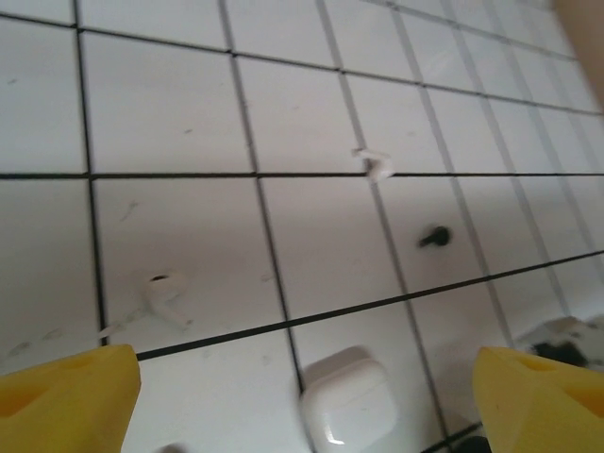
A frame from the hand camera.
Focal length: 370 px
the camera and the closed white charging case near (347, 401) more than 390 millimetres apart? No
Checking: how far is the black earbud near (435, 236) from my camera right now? Somewhere near 304 millimetres.
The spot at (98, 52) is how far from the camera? About 229 millimetres.
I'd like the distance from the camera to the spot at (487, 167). Approximately 382 millimetres.
